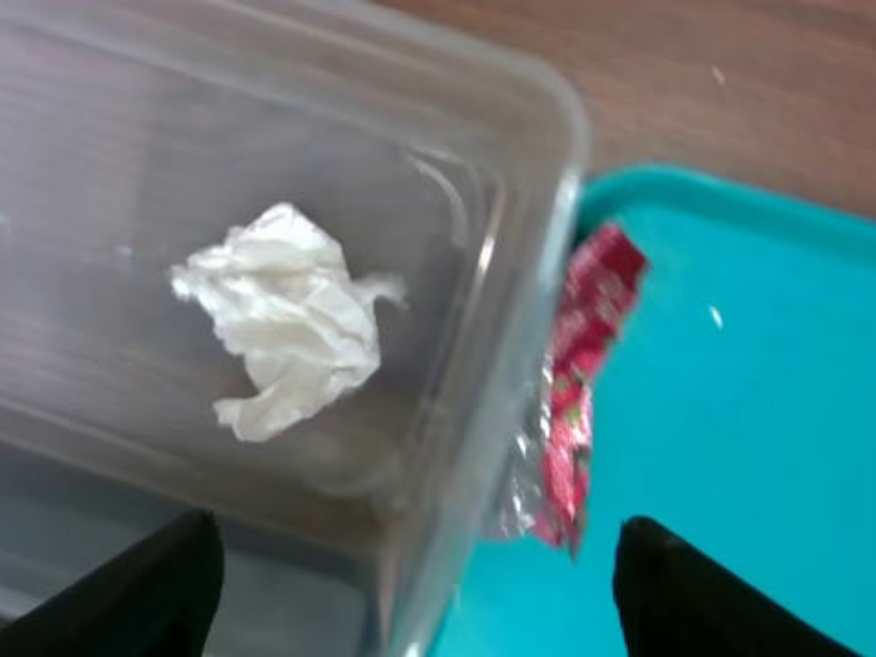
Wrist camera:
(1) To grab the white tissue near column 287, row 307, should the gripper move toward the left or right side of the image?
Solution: left
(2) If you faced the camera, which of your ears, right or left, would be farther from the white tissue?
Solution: left
